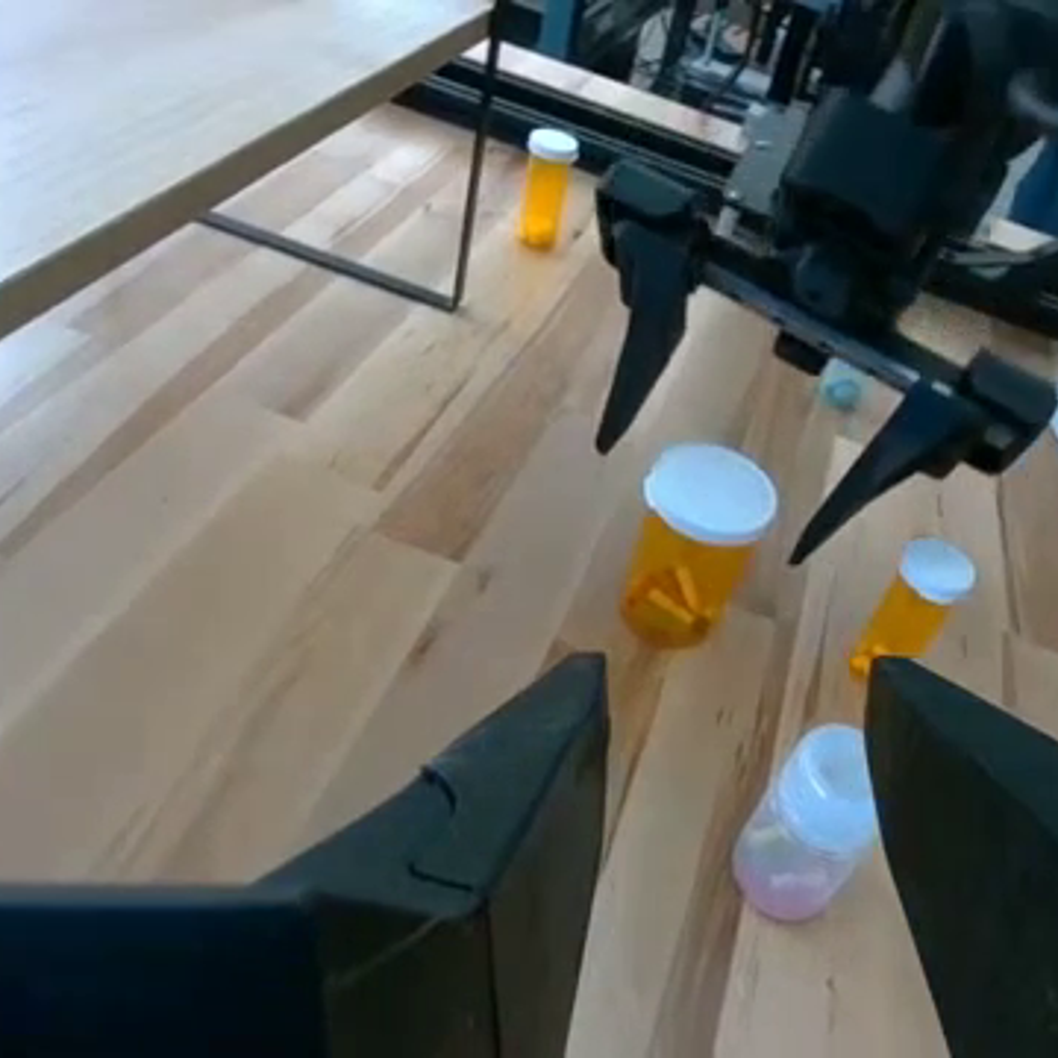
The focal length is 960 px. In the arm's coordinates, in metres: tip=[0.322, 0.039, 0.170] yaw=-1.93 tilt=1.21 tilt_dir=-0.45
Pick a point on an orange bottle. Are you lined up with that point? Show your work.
Orange bottle: at (700, 545)
Spot straight below the gripper: below the picture
Error right in the picture ≈ 0.032 m
Error up in the picture ≈ 0.172 m
Picture right, in the arm's axes = (cos(yaw), sin(yaw)) = (cos(-1.93), sin(-1.93)) = (-0.352, -0.936)
Picture up, in the arm's axes = (-sin(yaw), cos(yaw)) = (0.936, -0.352)
Move = error right × picture right + error up × picture up = 0.032 × (-0.352, -0.936) + 0.172 × (0.936, -0.352) = (0.150, -0.090) m
New position = tip + move = (0.322, 0.039) + (0.150, -0.090) = (0.472, -0.051) m
Length of the move = √(0.150² + (-0.090)²) = 0.175 m
Lined up (within 0.02 m)? 0.175 ≥ 0.02, so no
